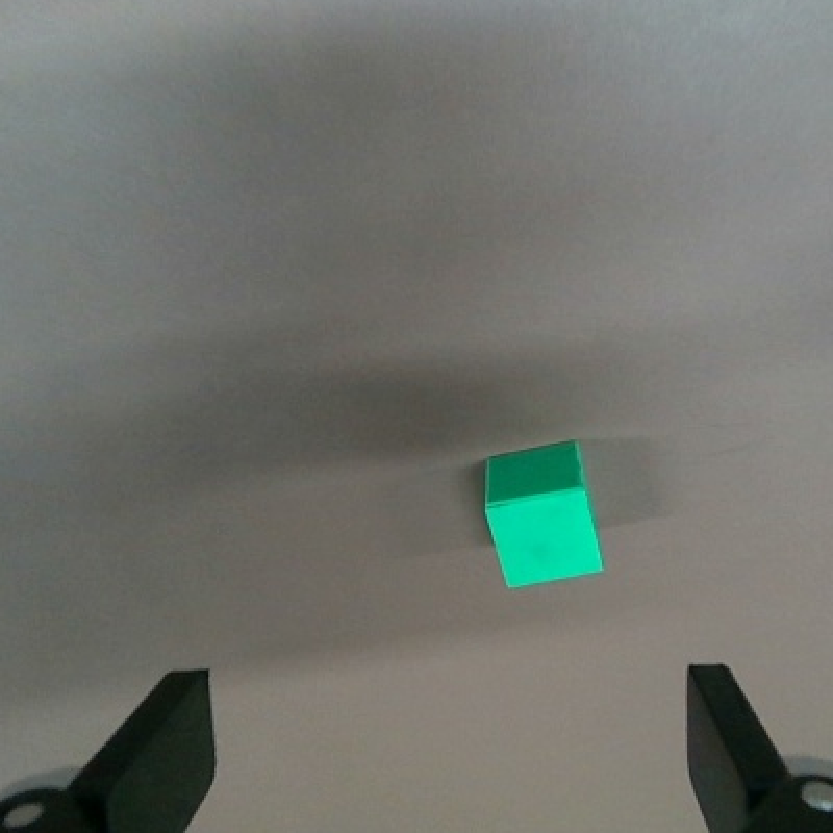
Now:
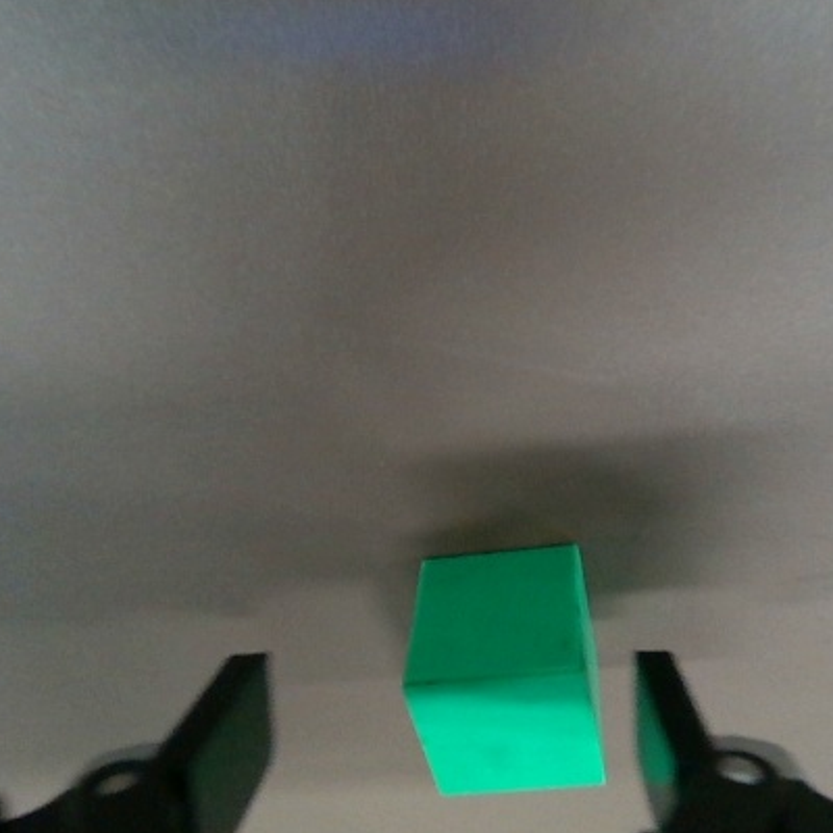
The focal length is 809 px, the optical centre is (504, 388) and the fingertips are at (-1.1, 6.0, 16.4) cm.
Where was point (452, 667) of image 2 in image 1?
[512, 496]
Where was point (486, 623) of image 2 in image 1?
[527, 477]
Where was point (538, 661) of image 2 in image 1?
[558, 488]
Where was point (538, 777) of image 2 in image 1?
[564, 566]
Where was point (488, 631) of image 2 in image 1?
[529, 480]
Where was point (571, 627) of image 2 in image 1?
[577, 474]
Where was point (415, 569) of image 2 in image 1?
[483, 463]
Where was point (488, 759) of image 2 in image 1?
[535, 556]
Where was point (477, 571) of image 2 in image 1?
[520, 456]
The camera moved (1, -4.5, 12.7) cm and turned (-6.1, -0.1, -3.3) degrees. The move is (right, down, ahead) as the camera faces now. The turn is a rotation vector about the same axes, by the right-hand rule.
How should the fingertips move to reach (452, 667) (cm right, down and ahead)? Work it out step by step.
Same point in image 1: (512, 496)
Lens distortion: small
Corrected for the turn = (512, 496) rotated by (6.1, 0.1, 3.3) degrees = (510, 410)
Disparity in y = 410 - 667 = -257 px
Pixels from centre = 410 - 388 = 22 px
Depth = (focal length * move down - pixels from centre * move ahead) / disparity = (809 * (-4.5) - 22 * 12.7) / (-257) = (-3640.5 - 279.4) / (-257) = -3919.9 / (-257) = 15.3 cm
Right of the camera = (x - centre x) * depth / focal length = (452 - 504) * 15.3 / 809 = -1.0 cm
Down from the camera = (y - centre y) * depth / focal length = (667 - 388) * 15.3 / 809 = 5.3 cm
Offset = (right, down, depth) - fingertips = (-1.0, 5.3, 15.3) - (-1.1, 6.0, 16.4) = (0.1, -0.7, -1.1) cm
If I closed now, would that point be between the fingertips? yes
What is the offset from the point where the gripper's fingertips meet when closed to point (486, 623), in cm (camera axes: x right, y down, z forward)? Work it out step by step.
Same point in image 1: (527, 477)
Lens distortion: small
Corrected for the turn = (527, 477) rotated by (6.1, 0.1, 3.3) degrees = (526, 392)
Disparity in y = 392 - 623 = -231 px
Pixels from centre = 392 - 388 = 4 px
Depth = (focal length * move down - pixels from centre * move ahead) / disparity = (809 * (-4.5) - 4 * 12.7) / (-231) = (-3640.5 - 50.8) / (-231) = -3691.3 / (-231) = 16.0 cm
Right of the camera = (x - centre x) * depth / focal length = (486 - 504) * 16.0 / 809 = -0.4 cm
Down from the camera = (y - centre y) * depth / focal length = (623 - 388) * 16.0 / 809 = 4.6 cm
Offset = (right, down, depth) - fingertips = (-0.4, 4.6, 16.0) - (-1.1, 6.0, 16.4) = (0.7, -1.4, -0.4) cm
If I closed now, would that point be between the fingertips? maybe
